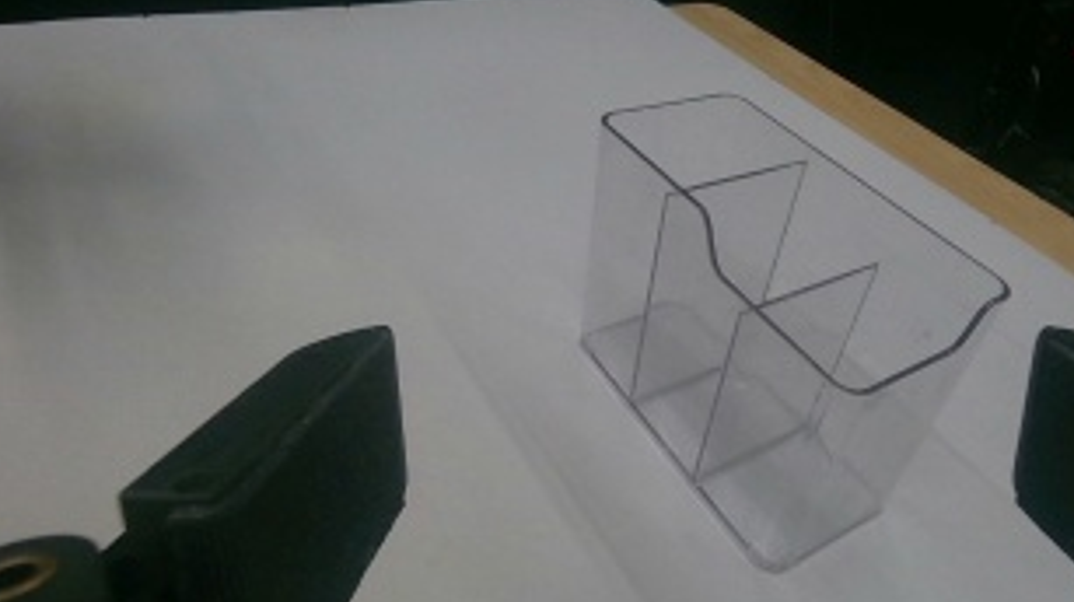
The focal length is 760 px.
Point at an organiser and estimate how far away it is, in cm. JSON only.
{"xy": [785, 306], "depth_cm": 22.8}
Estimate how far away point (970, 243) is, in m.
0.423
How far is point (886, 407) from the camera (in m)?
0.204
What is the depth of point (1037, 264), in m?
0.415
